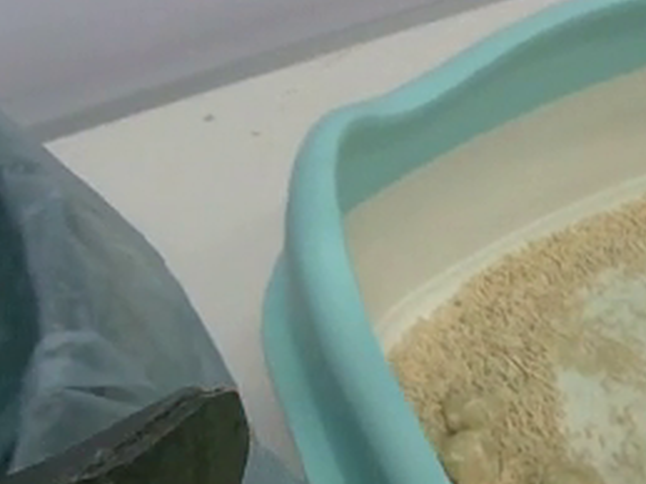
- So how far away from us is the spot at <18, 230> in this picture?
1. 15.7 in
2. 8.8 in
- 2
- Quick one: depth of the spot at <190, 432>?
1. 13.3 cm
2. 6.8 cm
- 1
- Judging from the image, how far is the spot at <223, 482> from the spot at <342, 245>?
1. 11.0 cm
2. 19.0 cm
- 2
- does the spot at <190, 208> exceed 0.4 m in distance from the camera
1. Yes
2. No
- 1
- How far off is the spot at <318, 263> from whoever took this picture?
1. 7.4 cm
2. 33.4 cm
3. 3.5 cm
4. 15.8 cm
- 2
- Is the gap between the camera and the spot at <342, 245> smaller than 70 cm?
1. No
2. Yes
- 2
